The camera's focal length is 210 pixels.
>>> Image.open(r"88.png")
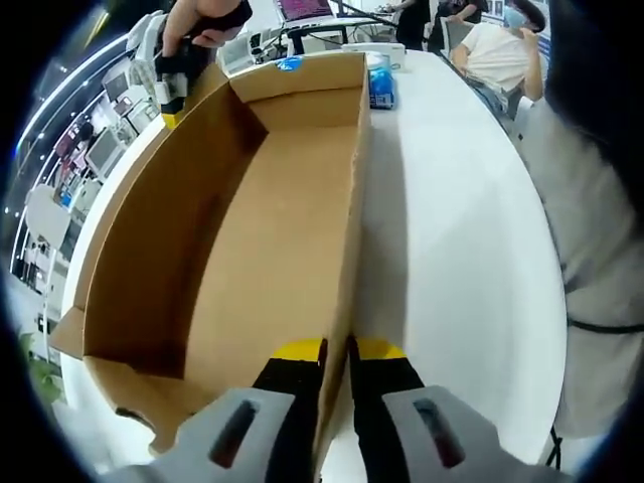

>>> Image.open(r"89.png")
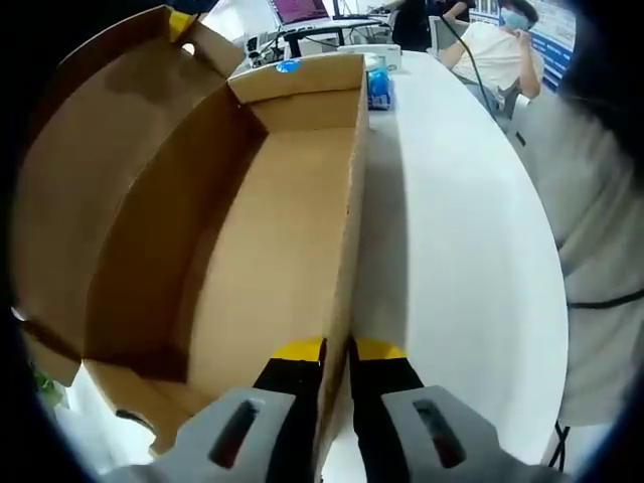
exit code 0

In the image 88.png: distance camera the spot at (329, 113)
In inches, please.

7.9 inches

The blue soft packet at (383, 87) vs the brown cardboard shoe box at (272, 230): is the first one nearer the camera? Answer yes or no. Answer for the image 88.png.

No

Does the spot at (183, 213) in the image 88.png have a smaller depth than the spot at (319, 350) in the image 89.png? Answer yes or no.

No

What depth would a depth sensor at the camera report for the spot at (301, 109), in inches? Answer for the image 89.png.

7.6 inches

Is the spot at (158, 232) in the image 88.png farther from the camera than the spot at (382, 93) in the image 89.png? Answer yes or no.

No

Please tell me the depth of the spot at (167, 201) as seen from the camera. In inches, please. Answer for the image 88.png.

5.1 inches

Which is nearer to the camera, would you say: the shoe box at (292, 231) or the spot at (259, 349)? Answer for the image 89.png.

The spot at (259, 349)

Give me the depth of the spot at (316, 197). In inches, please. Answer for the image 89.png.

6.7 inches

